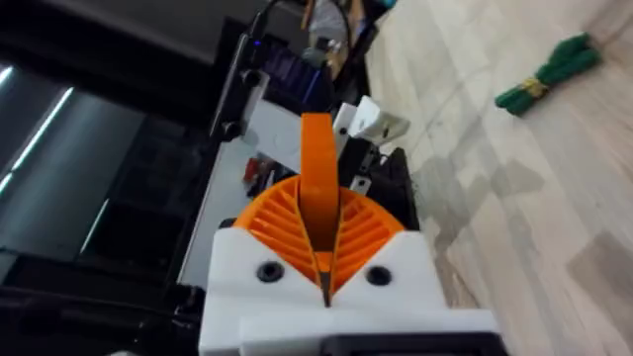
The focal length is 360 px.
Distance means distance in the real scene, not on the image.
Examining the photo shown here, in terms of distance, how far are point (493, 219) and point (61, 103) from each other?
165.20 inches

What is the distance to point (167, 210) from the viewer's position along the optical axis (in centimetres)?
354.3

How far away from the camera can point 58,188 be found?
3292 mm

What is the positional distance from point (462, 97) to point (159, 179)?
3.570 meters

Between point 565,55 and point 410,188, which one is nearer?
point 565,55

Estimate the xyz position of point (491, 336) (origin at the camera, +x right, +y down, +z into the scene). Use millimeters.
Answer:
(49, 47, 103)

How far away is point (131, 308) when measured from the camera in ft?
1.103

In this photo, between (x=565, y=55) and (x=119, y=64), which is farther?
(x=119, y=64)

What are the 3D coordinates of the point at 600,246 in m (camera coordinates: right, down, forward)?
(0.219, 0.058, 0.282)

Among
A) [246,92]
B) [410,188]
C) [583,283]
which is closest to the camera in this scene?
[583,283]

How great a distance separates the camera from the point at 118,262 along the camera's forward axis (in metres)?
3.231

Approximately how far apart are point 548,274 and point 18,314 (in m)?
0.444

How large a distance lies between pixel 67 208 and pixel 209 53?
188.5cm

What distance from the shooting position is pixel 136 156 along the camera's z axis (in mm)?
3575

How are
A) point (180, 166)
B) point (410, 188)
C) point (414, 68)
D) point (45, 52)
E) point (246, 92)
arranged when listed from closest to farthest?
point (246, 92)
point (410, 188)
point (414, 68)
point (45, 52)
point (180, 166)

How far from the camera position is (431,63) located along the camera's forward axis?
2.035ft

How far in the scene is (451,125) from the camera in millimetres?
515

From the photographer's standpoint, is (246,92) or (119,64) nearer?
(246,92)

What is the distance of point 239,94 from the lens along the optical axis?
40.4 centimetres

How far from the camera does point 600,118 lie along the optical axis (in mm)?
315

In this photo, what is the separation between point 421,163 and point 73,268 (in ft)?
5.585

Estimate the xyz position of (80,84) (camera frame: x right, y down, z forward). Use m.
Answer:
(-1.887, -0.691, 2.835)

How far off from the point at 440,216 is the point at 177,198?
3.477 meters
